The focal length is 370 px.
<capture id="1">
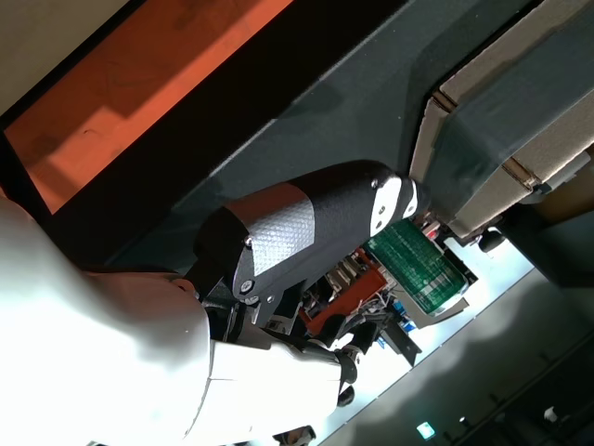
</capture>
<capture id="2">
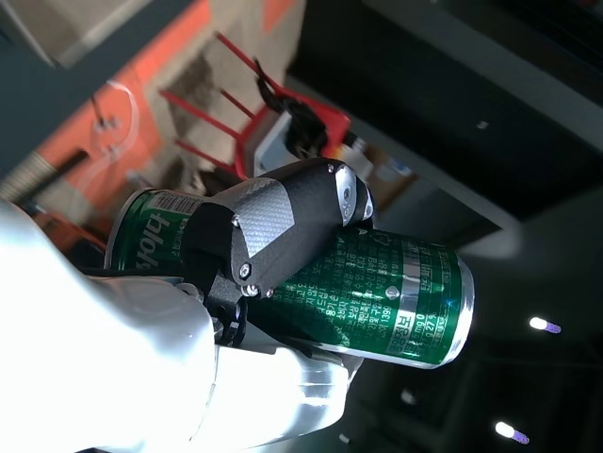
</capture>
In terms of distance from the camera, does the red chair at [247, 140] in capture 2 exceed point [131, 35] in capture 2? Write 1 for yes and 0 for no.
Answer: 1
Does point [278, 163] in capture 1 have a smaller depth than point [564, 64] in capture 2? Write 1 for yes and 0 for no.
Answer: 1
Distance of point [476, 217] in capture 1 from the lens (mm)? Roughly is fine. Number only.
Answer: 331
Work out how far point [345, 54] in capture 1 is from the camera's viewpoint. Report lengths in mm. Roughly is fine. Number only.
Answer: 162
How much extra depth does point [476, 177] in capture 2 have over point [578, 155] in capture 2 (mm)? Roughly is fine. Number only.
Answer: 625
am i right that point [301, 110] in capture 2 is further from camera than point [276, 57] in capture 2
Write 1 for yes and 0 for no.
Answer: 0
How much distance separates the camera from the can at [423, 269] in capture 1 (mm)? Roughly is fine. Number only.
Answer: 347
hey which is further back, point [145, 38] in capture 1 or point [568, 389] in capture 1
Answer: point [568, 389] in capture 1
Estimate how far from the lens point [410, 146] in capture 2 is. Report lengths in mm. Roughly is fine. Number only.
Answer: 3452
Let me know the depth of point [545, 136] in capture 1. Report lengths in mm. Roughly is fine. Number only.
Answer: 235
